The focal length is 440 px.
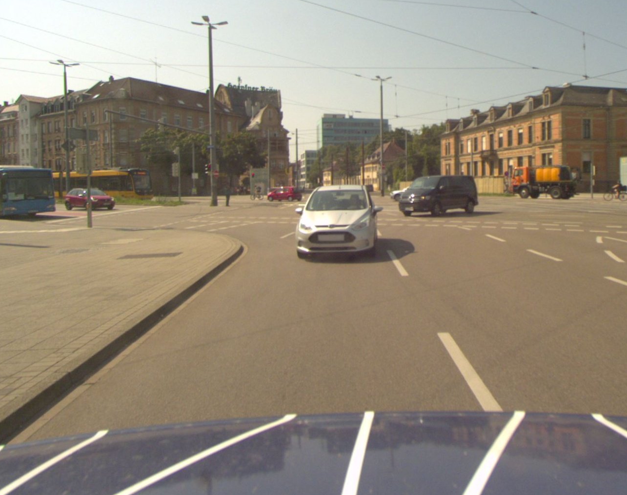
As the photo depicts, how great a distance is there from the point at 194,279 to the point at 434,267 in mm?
4504

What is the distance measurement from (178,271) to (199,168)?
68.3 meters

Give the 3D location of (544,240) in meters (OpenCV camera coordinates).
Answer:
(6.49, -0.19, 11.76)

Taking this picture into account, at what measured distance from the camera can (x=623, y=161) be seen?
44357 mm

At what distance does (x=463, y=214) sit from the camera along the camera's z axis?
22072 mm

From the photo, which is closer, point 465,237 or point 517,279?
point 517,279

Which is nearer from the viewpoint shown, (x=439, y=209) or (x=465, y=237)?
(x=465, y=237)

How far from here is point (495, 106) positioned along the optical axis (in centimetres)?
6594

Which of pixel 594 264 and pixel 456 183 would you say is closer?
pixel 594 264

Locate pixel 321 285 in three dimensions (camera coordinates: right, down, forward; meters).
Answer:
(0.20, 0.61, 7.80)

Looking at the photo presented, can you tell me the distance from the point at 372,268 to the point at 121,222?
18.7 metres

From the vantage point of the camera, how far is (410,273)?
8269mm

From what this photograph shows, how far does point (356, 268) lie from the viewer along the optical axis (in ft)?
29.8

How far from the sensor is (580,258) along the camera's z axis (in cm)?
891

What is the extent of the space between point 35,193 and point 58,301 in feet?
81.9

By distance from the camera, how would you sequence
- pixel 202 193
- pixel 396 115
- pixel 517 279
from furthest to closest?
pixel 202 193 > pixel 396 115 > pixel 517 279

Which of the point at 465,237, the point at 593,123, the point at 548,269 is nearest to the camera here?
the point at 548,269

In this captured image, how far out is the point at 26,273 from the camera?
33.0ft

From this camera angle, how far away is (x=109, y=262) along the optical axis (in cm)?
1083

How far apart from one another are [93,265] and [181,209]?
22.1 m

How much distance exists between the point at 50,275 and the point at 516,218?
17.2 meters

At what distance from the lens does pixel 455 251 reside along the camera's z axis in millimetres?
10474

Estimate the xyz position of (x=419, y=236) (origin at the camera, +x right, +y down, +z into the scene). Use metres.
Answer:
(3.34, -0.35, 13.45)
